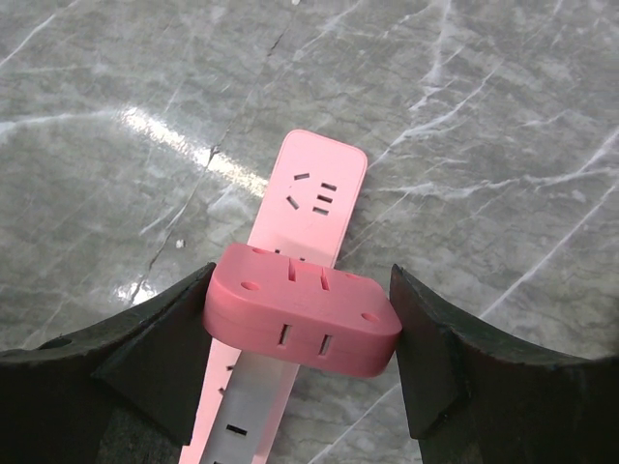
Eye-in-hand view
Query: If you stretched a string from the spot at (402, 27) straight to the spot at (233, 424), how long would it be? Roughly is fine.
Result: The straight-line distance between the spot at (402, 27) and the spot at (233, 424) is 234 millimeters.
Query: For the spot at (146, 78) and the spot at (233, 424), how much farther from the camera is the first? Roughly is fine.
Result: The range offset of the spot at (146, 78) beyond the spot at (233, 424) is 42 millimeters.
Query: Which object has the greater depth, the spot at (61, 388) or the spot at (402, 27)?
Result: Between the spot at (402, 27) and the spot at (61, 388), the one that lies farther from the camera is the spot at (402, 27).
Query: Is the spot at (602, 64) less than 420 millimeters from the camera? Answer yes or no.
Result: yes
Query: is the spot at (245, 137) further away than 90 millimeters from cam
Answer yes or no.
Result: yes
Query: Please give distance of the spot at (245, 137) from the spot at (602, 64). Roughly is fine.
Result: A straight line from the spot at (245, 137) to the spot at (602, 64) would be 216 millimeters long.
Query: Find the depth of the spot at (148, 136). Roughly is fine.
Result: In this image, the depth of the spot at (148, 136) is roughly 216 millimeters.
